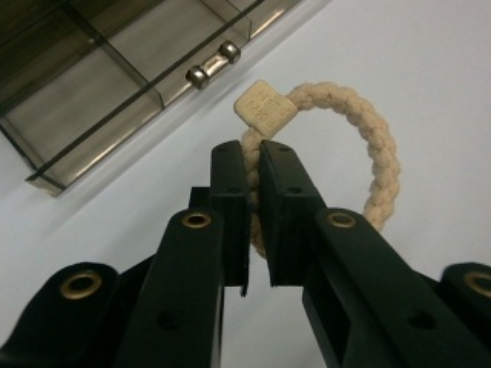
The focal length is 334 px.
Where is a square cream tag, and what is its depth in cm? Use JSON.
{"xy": [265, 109], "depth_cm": 9.8}
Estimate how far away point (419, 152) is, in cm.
19.0
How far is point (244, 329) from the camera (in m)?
0.161
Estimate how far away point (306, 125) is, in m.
0.198
